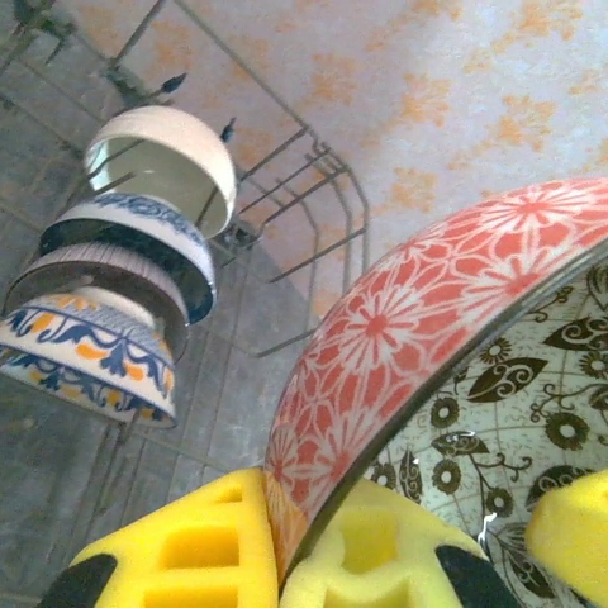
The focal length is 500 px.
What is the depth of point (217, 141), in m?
0.365
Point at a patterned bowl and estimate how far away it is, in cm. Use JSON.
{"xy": [67, 345], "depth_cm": 24.0}
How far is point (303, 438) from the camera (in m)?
0.070
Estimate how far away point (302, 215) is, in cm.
61.1
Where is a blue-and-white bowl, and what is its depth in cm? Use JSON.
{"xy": [143, 224], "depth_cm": 29.0}
